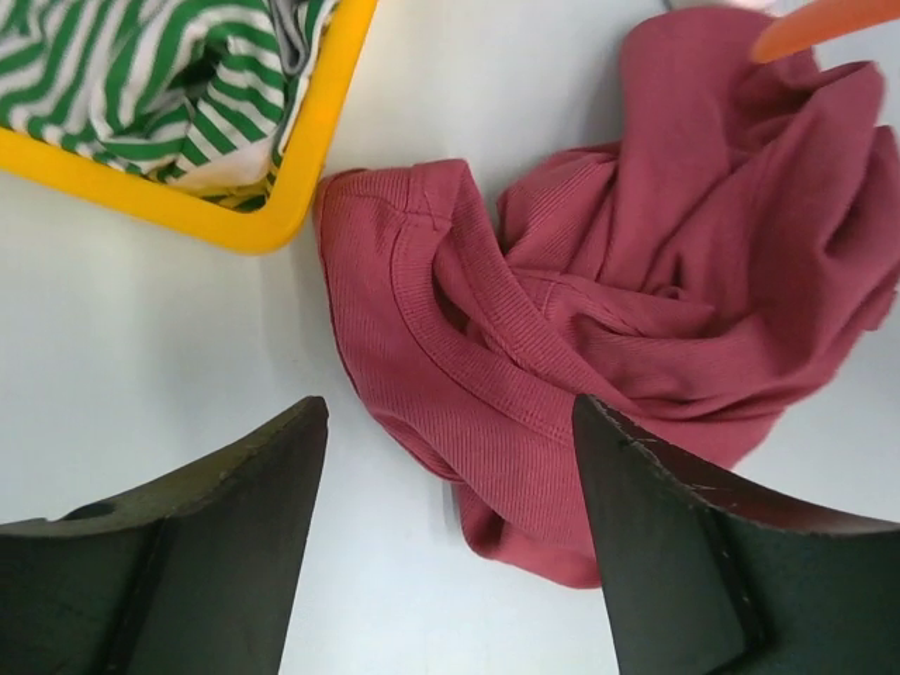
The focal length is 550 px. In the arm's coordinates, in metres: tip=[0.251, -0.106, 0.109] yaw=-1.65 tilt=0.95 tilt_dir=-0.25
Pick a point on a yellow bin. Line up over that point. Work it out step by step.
Yellow bin: pixel (260, 231)
Spot straight below the gripper: (414, 396)
Error right in the picture ≈ -0.053 m
Error up in the picture ≈ 0.055 m
Picture right, in the arm's axes = (cos(yaw), sin(yaw)) = (cos(-1.65), sin(-1.65)) = (-0.079, -0.997)
Picture up, in the arm's axes = (-sin(yaw), cos(yaw)) = (0.997, -0.079)
Move = error right * picture right + error up * picture up = -0.053 * (-0.079, -0.997) + 0.055 * (0.997, -0.079) = (0.059, 0.048) m
Target = tip + move = (0.251, -0.106) + (0.059, 0.048) = (0.310, -0.058) m
Length of the move = sqrt(0.059^2 + 0.048^2) = 0.076 m
Lined up to begin with (within 0.02 m)? 0.076 >= 0.02, so no
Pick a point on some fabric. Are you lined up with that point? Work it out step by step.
Fabric: pixel (689, 273)
Spot straight below the gripper: (414, 396)
Error right in the picture ≈ 0.116 m
Error up in the picture ≈ 0.048 m
Picture right, in the arm's axes = (cos(yaw), sin(yaw)) = (cos(-1.65), sin(-1.65)) = (-0.079, -0.997)
Picture up, in the arm's axes = (-sin(yaw), cos(yaw)) = (0.997, -0.079)
Move = error right * picture right + error up * picture up = 0.116 * (-0.079, -0.997) + 0.048 * (0.997, -0.079) = (0.039, -0.119) m
Target = tip + move = (0.251, -0.106) + (0.039, -0.119) = (0.290, -0.225) m
Length of the move = sqrt(0.039^2 + (-0.119)^2) = 0.125 m
Lined up (within 0.02 m)? 0.125 >= 0.02, so no
